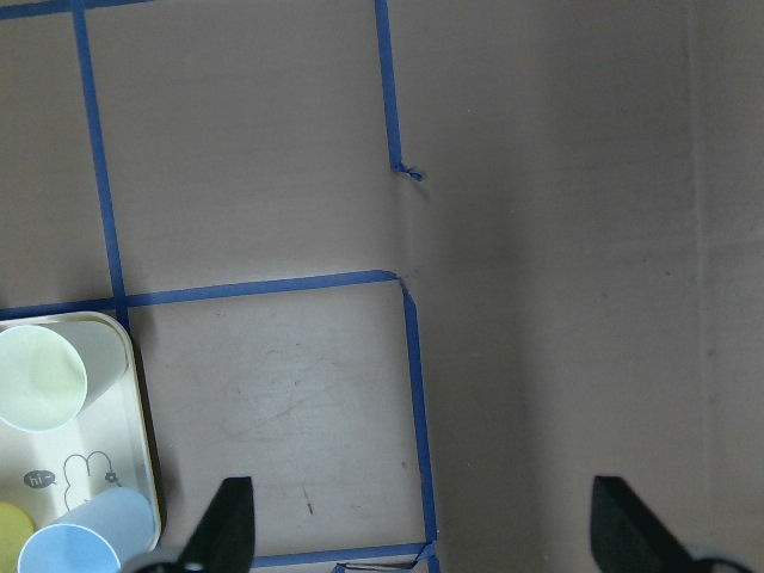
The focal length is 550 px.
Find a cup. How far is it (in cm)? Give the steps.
Location: (60, 364)
Edges: (60, 323), (65, 423)
Apparent size = sqrt((65 - 60)^2 + (423 - 323)^2) = 100 px
Actual size ≈ 7.9 cm
Distance from the camera = focal length * actual size / apparent size = 550 * 7.9 / 100 = 43.5 cm
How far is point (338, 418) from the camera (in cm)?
46.6
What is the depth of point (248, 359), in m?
0.462
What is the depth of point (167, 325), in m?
0.460
